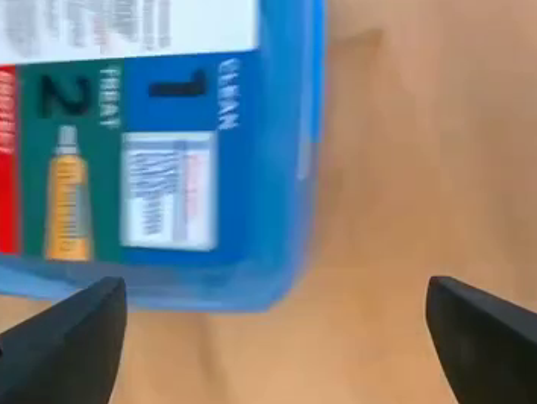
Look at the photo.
Determine, in the wrist camera frame, whether the TCP must shift up or down to point straight at the blue first-aid box seen at 113,91.
1) down 2) up
2
Exercise: find the lateral displacement from the fingertips to the blue first-aid box seen at 113,91.
1) left 2 in 2) right 2 in
1
